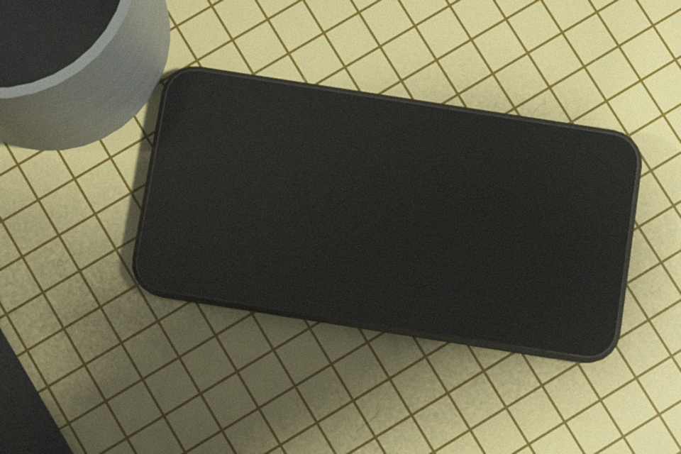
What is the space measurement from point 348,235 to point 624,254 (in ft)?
0.29

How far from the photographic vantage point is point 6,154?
46.1 cm

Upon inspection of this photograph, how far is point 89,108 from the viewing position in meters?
0.42

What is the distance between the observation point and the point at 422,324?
0.45 m

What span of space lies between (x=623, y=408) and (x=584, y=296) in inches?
1.54

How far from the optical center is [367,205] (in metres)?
0.45

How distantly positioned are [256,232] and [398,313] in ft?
0.17

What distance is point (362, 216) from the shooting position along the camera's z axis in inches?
17.72

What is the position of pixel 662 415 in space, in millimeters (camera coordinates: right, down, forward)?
(104, 61, 450)

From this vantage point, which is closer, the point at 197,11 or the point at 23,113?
the point at 23,113

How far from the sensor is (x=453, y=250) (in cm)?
44.9

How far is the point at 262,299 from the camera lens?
446mm

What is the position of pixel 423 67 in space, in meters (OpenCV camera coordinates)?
(0.028, -0.053, 0.465)

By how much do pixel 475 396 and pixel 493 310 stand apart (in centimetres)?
2.9

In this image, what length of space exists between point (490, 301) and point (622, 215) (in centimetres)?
5.1

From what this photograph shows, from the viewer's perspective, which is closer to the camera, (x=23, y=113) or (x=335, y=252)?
(x=23, y=113)

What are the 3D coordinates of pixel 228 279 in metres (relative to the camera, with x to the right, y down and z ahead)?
(-0.036, 0.017, 0.447)

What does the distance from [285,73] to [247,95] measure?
0.057ft

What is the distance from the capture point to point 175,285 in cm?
44.7

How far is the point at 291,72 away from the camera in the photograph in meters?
0.47

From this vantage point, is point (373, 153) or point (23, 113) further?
point (373, 153)
